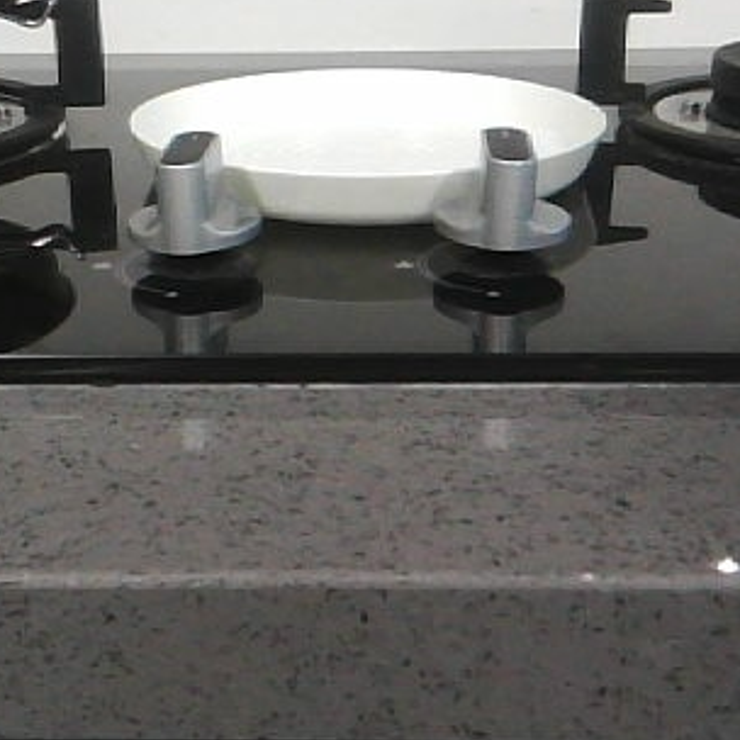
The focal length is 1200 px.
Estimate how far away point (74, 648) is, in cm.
23.9
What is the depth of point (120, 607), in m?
0.234
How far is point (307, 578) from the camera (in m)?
0.233
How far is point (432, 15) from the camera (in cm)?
77.4
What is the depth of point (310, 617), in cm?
23.5
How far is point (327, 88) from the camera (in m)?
0.550
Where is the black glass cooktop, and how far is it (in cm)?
(98, 264), 84.2 cm
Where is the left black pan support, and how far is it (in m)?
(25, 154), 0.493 m
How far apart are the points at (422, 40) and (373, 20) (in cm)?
3.4
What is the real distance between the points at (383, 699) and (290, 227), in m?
0.201
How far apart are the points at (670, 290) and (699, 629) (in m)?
0.637
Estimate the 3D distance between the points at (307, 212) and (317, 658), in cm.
19.3
